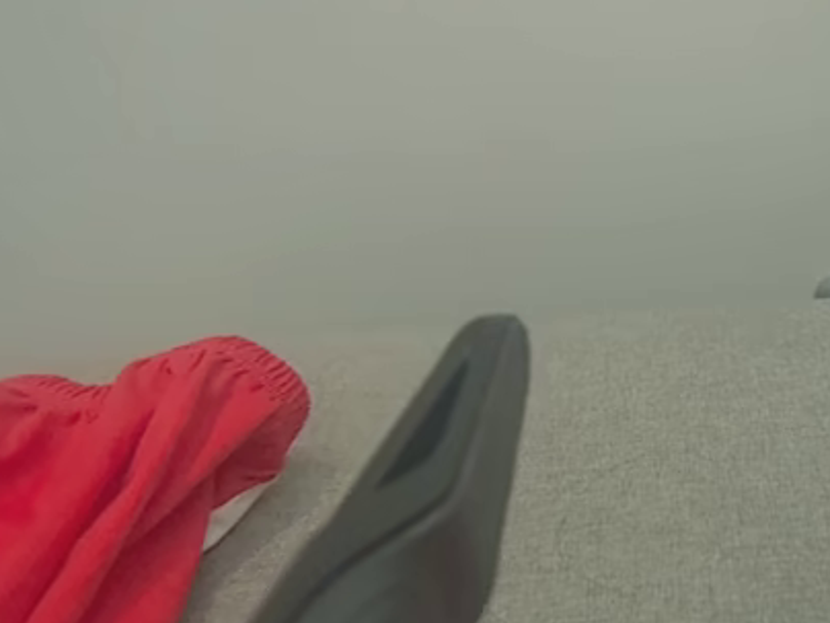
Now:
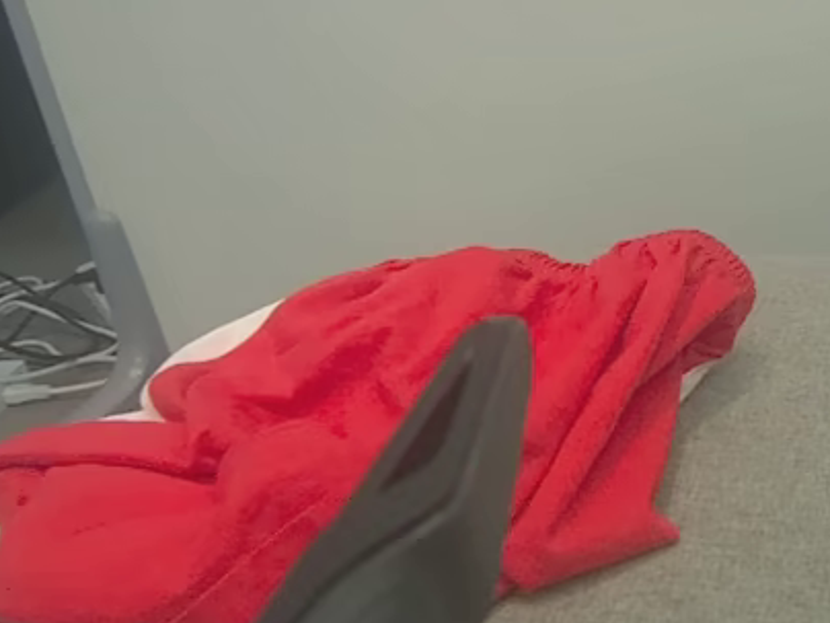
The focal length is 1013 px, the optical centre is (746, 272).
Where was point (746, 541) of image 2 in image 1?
out of view
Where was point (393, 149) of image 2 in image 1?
out of view
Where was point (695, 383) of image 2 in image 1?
[239, 514]
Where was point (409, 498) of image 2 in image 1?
on the gripper
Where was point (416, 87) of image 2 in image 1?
[3, 168]
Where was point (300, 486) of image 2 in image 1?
out of view
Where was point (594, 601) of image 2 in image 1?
out of view
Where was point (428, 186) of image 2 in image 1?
[33, 278]
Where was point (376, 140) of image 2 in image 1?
out of view
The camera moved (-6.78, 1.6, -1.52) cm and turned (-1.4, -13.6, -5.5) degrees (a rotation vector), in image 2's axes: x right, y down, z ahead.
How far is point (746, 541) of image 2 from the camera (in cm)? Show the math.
Same point in image 1: out of view, so can't triangulate
Estimated depth ≈ 28.8 cm
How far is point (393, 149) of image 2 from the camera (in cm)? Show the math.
Same point in image 1: out of view, so can't triangulate
Estimated depth ≈ 83.0 cm
